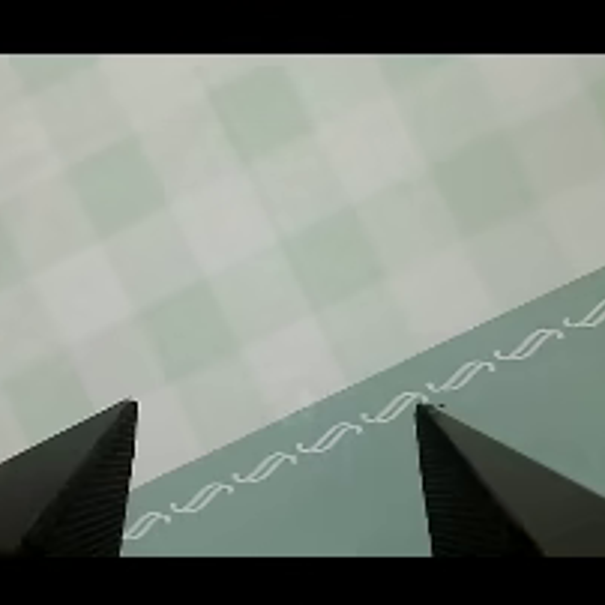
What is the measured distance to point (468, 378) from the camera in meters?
0.345

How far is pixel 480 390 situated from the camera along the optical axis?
0.345 metres

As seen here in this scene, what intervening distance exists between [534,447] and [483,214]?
11.4 cm

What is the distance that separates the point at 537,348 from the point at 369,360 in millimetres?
79

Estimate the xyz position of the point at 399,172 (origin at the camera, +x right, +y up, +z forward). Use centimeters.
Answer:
(4.6, 6.1, 34.1)

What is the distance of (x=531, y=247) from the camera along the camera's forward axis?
13.42 inches

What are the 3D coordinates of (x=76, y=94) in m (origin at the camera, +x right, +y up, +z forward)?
(-0.109, 0.100, 0.346)

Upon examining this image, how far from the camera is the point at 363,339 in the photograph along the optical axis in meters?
0.346

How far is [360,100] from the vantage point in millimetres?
340

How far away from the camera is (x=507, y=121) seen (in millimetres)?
338

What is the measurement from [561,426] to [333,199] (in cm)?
15.3

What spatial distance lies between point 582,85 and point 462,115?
56mm

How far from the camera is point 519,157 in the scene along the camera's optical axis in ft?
1.111

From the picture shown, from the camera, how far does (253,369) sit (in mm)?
349

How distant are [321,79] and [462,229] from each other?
9.7 cm

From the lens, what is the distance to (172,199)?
0.346 metres

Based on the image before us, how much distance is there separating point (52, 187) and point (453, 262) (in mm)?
197

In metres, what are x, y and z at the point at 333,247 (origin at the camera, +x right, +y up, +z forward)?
(0.015, 0.026, 0.344)
